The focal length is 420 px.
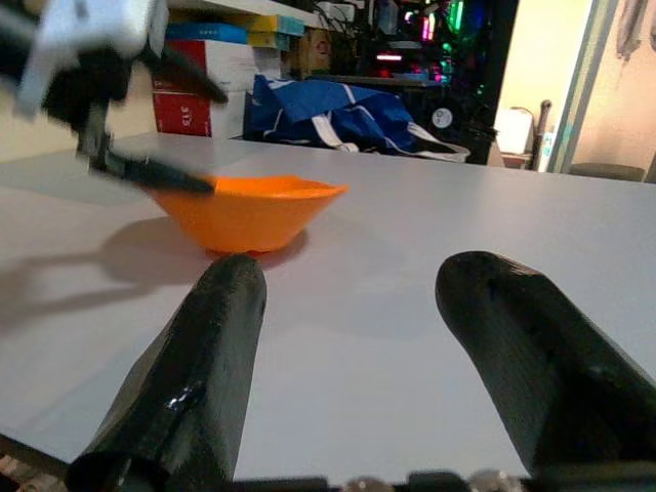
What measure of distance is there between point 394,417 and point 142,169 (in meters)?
0.205

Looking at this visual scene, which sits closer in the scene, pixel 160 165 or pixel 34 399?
pixel 34 399

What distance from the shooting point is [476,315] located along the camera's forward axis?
0.086 m

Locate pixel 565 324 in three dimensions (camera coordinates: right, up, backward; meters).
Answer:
(0.038, -0.013, -0.067)

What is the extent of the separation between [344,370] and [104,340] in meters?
0.149

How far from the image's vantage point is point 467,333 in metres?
0.091

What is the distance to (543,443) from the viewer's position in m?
0.068

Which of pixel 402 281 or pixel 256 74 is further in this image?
pixel 256 74

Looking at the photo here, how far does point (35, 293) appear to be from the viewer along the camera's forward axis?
300mm

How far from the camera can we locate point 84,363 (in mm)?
235

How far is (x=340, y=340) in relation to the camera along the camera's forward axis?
260 mm

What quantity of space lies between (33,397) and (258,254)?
19.4 centimetres

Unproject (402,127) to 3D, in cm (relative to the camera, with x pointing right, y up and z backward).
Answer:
(15.8, 25.7, -92.2)

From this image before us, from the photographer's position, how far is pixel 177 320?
69 mm

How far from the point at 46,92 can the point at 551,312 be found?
0.884 ft

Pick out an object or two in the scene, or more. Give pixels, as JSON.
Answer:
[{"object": "bowl", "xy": [252, 211]}]

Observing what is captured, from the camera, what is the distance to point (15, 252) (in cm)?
35.9

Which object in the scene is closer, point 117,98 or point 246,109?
point 117,98
